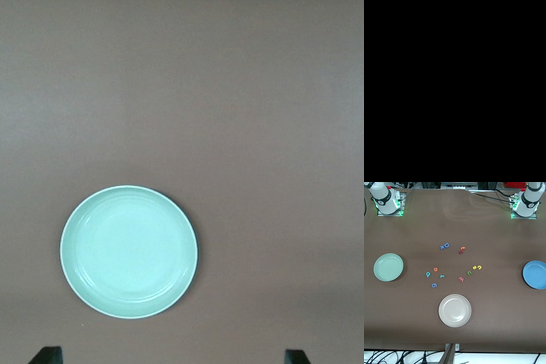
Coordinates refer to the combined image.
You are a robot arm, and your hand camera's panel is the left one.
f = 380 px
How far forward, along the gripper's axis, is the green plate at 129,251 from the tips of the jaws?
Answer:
~15.8 inches
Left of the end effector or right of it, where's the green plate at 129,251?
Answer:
Left
